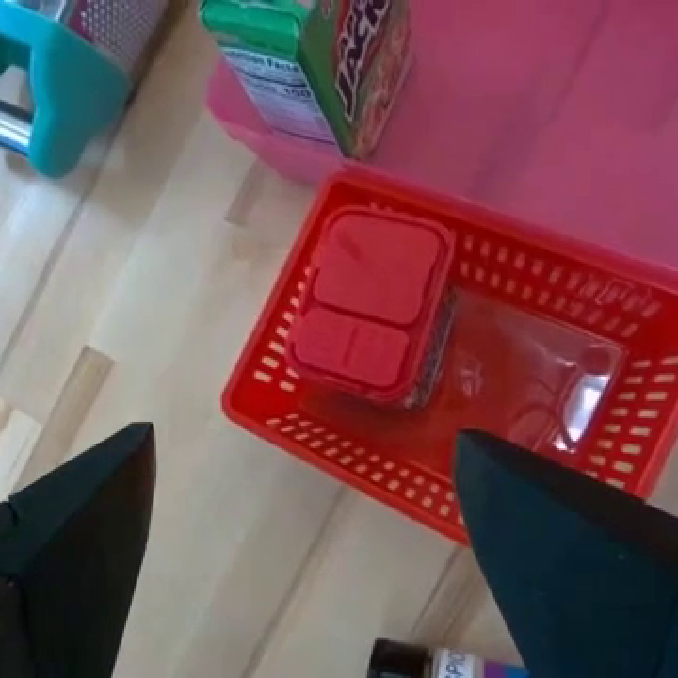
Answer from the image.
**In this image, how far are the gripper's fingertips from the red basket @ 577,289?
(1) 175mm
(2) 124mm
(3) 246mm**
(1) 175mm

